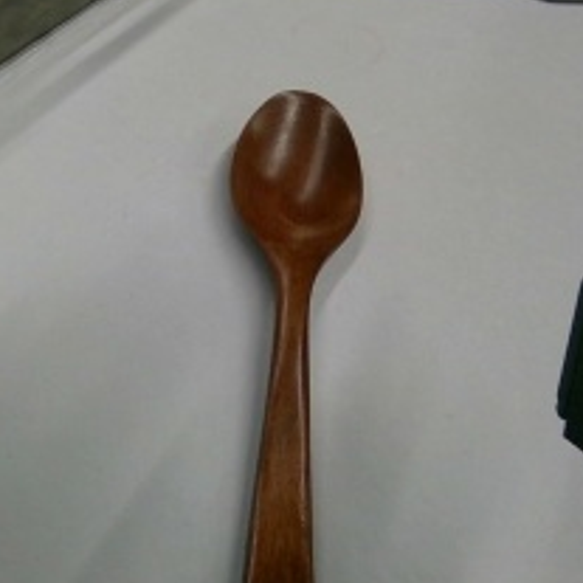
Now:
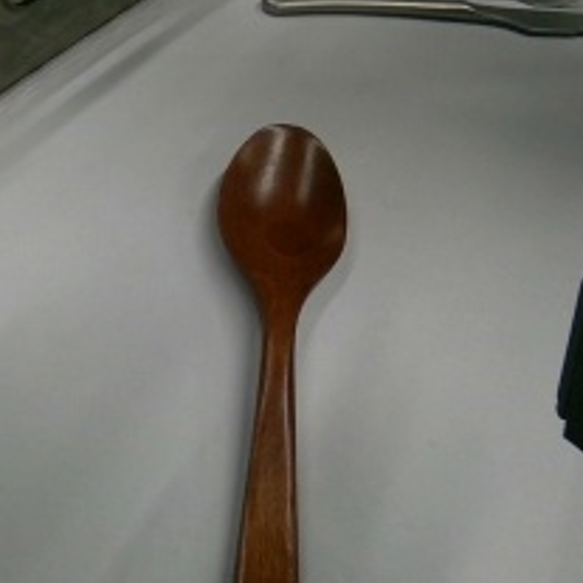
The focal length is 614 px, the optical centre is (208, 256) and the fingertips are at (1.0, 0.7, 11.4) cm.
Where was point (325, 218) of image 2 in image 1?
[339, 186]
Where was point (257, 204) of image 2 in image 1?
[270, 172]
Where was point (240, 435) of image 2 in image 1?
[253, 408]
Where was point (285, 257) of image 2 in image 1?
[299, 226]
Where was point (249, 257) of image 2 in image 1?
[262, 227]
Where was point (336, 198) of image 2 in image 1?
[351, 166]
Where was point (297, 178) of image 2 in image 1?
[311, 146]
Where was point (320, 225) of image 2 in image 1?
[335, 194]
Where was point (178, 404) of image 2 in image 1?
[190, 376]
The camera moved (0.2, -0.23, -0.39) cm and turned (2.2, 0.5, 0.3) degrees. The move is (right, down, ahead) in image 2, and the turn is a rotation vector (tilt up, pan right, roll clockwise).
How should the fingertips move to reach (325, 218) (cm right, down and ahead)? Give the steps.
In image 1: (339, 186)
Lens distortion: small
With the camera's turn undone = (339, 186) rotated by (-2.2, -0.5, -0.3) degrees = (333, 209)
Shift in y = 209 - 218 = -9 px, too small to triangulate
Depth by eye ≈ 19.3 cm
Right of the camera = (x - centre x) × depth / focal length = (325 - 208) × 19.3 / 614 = 3.7 cm
Down from the camera = (y - centre y) × depth / focal length = (218 - 256) × 19.3 / 614 = -1.2 cm
Offset = (right, down, depth) - fingertips = (3.7, -1.2, 19.3) - (1.0, 0.7, 11.4) = (2.7, -1.9, 7.9) cm
Would the fingertips close on that exact spot? no
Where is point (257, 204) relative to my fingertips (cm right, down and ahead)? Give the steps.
In image 1: (270, 172)
Lens distortion: small
With the camera's turn undone = (270, 172) rotated by (-2.2, -0.5, -0.3) degrees = (264, 196)
Shift in y = 196 - 204 = -8 px, too small to triangulate
Depth by eye ≈ 19.2 cm
Right of the camera = (x - centre x) × depth / focal length = (257 - 208) × 19.2 / 614 = 1.5 cm
Down from the camera = (y - centre y) × depth / focal length = (204 - 256) × 19.2 / 614 = -1.6 cm
Offset = (right, down, depth) - fingertips = (1.5, -1.6, 19.2) - (1.0, 0.7, 11.4) = (0.5, -2.3, 7.8) cm
Would the fingertips close on that exact spot? no
